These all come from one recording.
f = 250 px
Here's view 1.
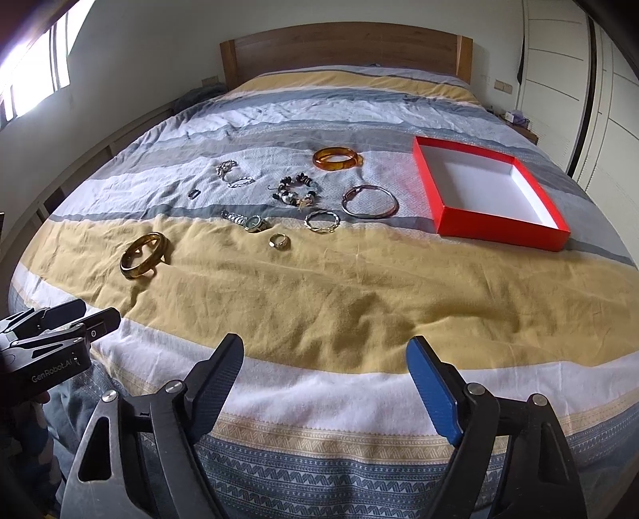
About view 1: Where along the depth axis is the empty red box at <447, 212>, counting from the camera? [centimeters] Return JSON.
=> {"answer_cm": 22.3}
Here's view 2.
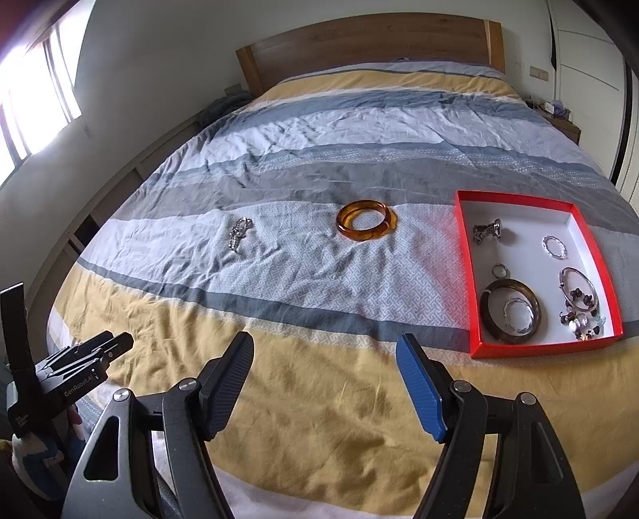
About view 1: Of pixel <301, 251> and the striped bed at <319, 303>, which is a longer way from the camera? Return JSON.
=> {"answer": "pixel <301, 251>"}
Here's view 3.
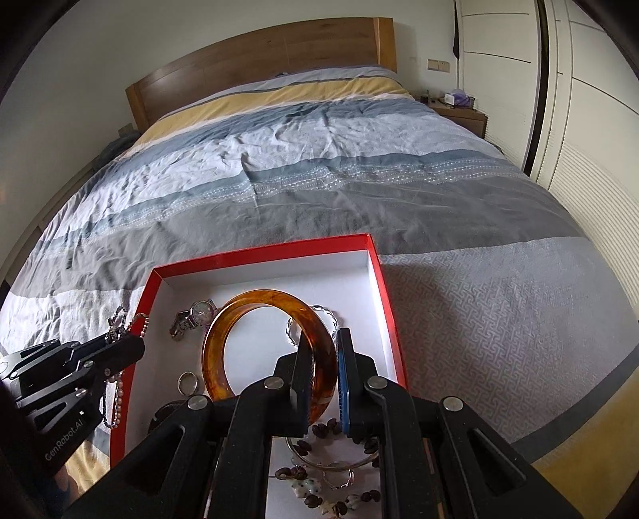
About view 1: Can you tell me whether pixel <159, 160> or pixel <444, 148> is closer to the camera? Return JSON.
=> {"answer": "pixel <444, 148>"}
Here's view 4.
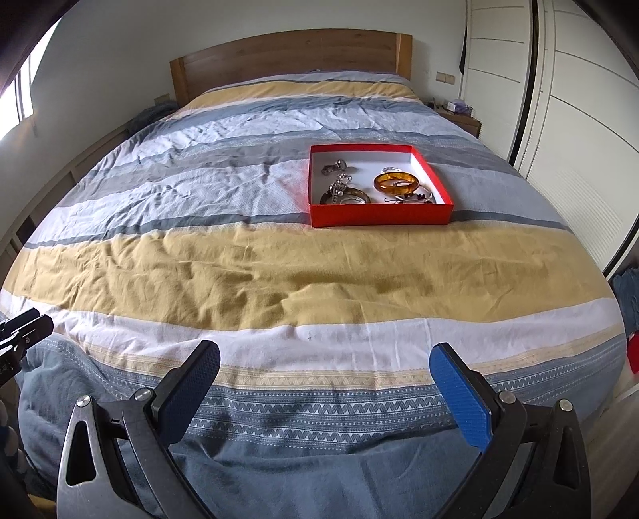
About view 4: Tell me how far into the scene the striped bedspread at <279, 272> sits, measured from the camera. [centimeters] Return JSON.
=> {"answer_cm": 27.8}
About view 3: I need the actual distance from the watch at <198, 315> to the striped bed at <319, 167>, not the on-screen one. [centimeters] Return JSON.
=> {"answer_cm": 29.3}
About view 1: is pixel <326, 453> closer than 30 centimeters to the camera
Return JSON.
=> {"answer": true}
